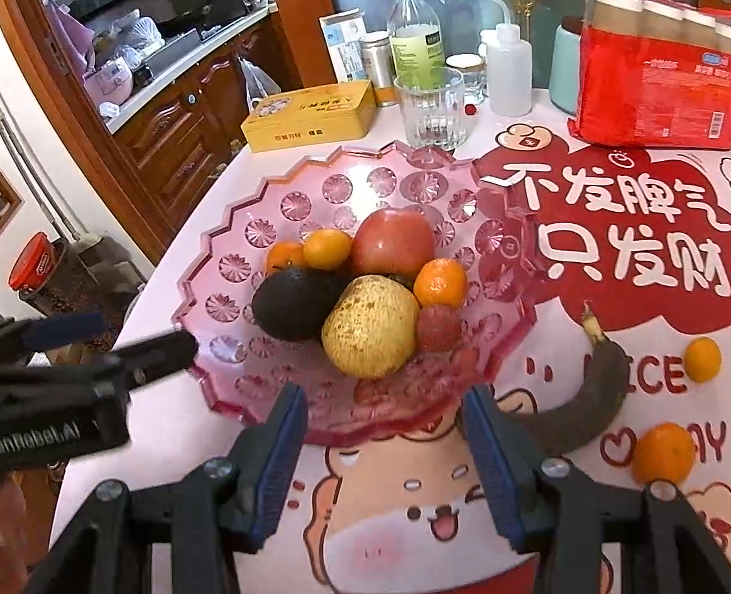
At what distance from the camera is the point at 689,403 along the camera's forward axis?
20.4cm

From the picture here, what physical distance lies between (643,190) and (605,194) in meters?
0.055

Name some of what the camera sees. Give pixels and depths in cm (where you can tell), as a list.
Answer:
- squeeze bottle (503, 68): 41.3 cm
- dark overripe banana (591, 395): 21.0 cm
- lychee (439, 327): 24.1 cm
- yellow pear (371, 326): 23.5 cm
- drinking glass (432, 115)
- yellow tin (312, 115): 47.4 cm

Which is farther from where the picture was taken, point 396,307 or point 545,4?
point 545,4

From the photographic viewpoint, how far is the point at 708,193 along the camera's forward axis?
30.9cm

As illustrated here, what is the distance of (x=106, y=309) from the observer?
115.3 cm

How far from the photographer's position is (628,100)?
32.5 cm

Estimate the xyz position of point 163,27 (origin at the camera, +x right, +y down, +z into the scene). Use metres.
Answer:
(-1.036, -1.342, 1.378)

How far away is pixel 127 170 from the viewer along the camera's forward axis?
0.976 metres

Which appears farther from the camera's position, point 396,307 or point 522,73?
point 522,73

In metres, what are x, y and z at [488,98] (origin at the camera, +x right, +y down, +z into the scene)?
(0.175, -0.289, 0.485)

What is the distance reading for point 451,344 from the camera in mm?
241

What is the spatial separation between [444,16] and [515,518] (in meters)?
0.639

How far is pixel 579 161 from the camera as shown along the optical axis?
1.243ft

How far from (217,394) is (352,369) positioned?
3.48 inches

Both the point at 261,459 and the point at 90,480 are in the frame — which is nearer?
the point at 261,459

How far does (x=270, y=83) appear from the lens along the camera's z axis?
5.414ft

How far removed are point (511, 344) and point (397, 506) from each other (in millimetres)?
129
